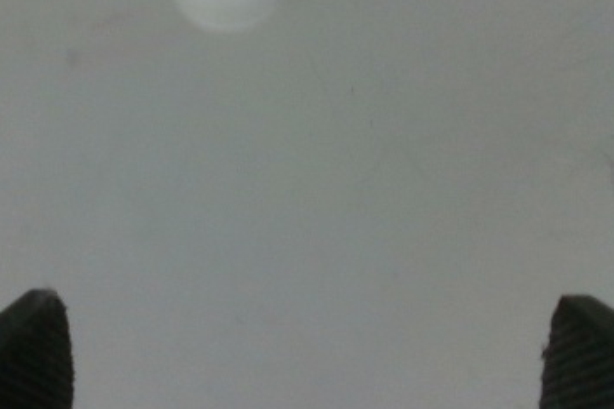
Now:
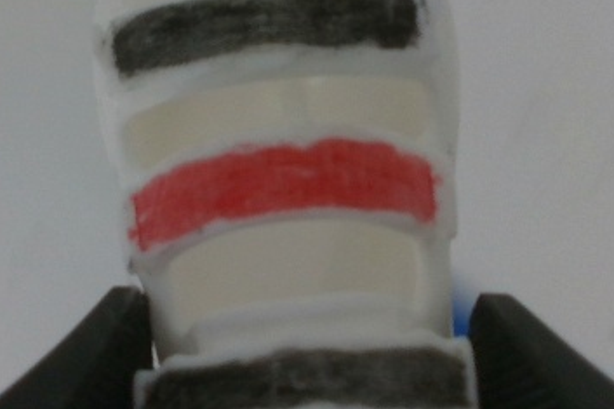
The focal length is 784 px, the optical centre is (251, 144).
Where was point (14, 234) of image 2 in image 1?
out of view
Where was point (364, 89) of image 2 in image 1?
out of view
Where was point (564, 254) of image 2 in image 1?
out of view
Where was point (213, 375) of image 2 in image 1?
moved
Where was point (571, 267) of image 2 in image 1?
out of view
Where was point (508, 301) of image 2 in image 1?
on the gripper
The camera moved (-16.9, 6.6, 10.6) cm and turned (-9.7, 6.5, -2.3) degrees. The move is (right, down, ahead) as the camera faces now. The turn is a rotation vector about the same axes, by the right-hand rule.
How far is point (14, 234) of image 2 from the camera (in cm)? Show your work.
In image 1: out of view, so can't triangulate
Depth by eye ≈ 21.6 cm
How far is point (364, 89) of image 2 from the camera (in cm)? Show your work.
In image 1: out of view, so can't triangulate
Depth by eye ≈ 9.8 cm
